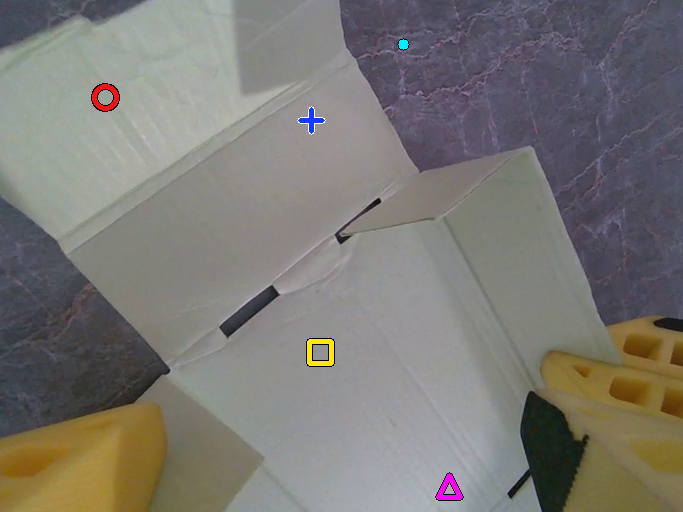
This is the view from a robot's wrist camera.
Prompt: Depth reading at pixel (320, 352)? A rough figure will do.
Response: 0.14 m

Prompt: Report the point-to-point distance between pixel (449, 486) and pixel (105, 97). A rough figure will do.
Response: 0.18 m

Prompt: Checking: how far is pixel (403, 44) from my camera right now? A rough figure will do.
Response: 0.15 m

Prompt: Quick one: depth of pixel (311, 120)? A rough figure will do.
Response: 0.13 m

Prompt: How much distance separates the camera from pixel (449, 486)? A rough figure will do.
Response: 0.17 m

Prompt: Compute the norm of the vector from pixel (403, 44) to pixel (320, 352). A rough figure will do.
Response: 0.11 m

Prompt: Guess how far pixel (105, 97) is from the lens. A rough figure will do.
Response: 0.11 m

